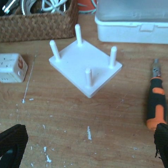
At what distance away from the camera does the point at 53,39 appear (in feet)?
1.427

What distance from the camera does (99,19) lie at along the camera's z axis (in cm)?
34.7

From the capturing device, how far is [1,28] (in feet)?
1.297

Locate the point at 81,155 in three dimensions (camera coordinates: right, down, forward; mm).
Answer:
(-5, 134, 255)

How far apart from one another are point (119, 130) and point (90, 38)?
0.284 m

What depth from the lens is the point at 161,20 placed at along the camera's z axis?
1.060ft

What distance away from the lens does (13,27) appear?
391mm

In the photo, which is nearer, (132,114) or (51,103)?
(132,114)

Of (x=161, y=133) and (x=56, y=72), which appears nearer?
(x=161, y=133)

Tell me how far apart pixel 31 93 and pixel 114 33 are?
270 millimetres

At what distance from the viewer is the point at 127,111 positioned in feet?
0.957

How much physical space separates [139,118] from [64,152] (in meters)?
0.166

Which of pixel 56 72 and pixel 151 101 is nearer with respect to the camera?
pixel 151 101

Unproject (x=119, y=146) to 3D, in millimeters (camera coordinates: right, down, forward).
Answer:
(69, 120, 257)

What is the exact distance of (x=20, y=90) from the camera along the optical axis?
0.345 m

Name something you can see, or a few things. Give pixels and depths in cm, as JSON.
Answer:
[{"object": "white cube", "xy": [8, 67], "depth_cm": 31.1}, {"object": "orange-black screwdriver", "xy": [155, 101], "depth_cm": 26.3}, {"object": "white lidded box", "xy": [146, 21], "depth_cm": 32.9}, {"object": "wicker basket", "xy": [31, 21], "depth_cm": 37.3}]

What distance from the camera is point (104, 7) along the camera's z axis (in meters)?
0.323

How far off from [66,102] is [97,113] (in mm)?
75
